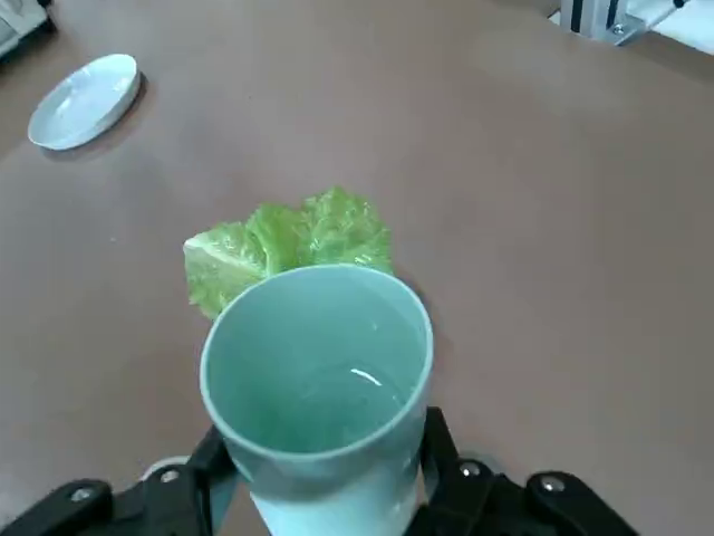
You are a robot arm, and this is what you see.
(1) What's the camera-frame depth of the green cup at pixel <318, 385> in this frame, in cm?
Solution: 17.5 cm
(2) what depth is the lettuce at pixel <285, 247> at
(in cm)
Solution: 29.5 cm
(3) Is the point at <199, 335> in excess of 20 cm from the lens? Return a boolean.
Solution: true
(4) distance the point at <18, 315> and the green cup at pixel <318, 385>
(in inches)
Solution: 17.3 in
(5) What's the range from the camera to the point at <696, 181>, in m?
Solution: 0.295 m
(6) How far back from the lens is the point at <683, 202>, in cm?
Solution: 29.0 cm
